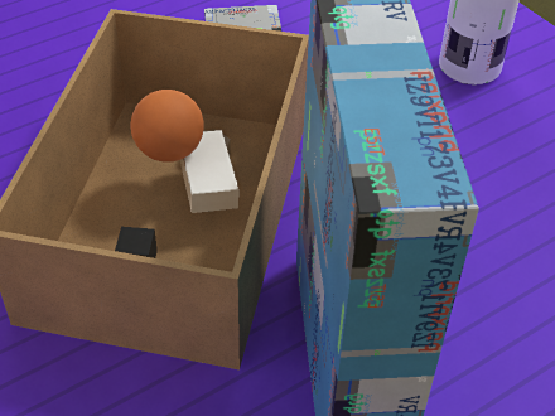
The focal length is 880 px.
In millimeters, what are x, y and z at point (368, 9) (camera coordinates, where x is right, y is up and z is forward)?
(58, 127, 560)

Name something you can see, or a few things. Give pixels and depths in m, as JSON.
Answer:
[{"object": "block", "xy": [210, 175], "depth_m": 0.800}, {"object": "ball", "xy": [167, 125], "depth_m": 0.770}, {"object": "box", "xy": [375, 226], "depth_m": 0.450}, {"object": "jar", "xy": [482, 11], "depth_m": 0.901}]

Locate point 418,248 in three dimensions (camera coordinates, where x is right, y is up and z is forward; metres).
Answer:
(0.073, -0.021, 0.467)

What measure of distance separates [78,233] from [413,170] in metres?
0.44

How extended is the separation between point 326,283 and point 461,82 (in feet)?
1.52

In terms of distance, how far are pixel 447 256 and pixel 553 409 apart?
0.30 m

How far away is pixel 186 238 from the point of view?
0.82 metres

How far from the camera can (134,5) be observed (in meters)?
1.07

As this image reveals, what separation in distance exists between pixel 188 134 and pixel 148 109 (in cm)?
4.2

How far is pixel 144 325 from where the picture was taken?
70.9 centimetres

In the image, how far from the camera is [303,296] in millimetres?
753

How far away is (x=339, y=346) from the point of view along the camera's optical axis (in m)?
0.54

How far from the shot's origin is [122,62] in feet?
2.96

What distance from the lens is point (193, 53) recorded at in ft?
2.87

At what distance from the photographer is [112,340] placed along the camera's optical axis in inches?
28.97
